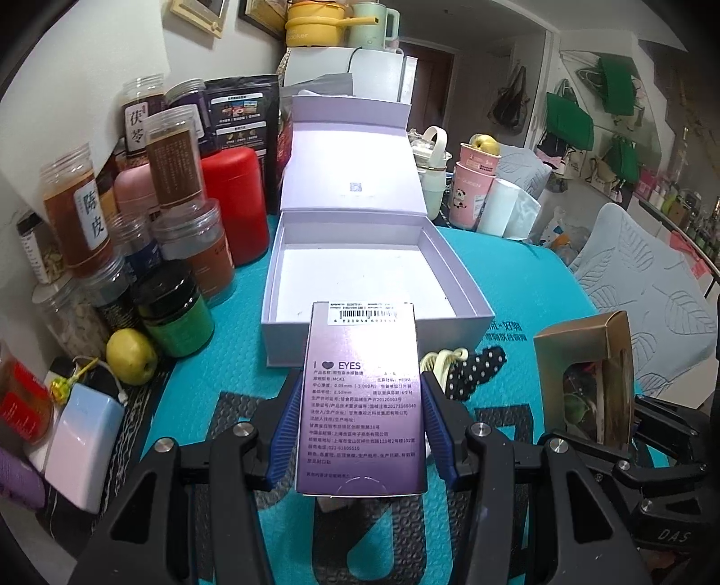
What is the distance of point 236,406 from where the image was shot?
8.45 inches

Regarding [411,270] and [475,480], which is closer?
[475,480]

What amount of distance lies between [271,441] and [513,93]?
2.590 m

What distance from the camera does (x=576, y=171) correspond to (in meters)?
1.482

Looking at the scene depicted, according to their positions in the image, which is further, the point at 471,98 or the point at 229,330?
the point at 471,98

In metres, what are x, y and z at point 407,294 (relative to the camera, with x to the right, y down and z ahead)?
(0.062, -0.012, 0.348)

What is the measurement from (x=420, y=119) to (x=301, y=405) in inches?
161.29

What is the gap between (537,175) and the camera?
21.04 inches

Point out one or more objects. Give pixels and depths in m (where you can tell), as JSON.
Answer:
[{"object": "open lavender gift box", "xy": [463, 293], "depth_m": 0.311}, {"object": "yellow pot", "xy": [311, 22]}, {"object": "tabletop", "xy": [531, 279], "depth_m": 0.415}, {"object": "teal mat", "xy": [234, 324], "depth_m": 0.283}]

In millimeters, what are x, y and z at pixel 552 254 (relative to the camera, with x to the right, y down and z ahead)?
(431, -111, 496)

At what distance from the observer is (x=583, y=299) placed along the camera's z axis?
1.275 feet

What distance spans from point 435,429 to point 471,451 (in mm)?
19

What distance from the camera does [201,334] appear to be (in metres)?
0.245

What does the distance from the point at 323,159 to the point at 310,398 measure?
0.410 metres

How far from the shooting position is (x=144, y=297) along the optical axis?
0.638 ft

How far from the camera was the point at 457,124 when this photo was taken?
106.74 inches

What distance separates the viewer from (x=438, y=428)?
84mm

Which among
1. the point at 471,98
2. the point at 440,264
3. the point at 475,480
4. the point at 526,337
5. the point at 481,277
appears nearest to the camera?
the point at 475,480
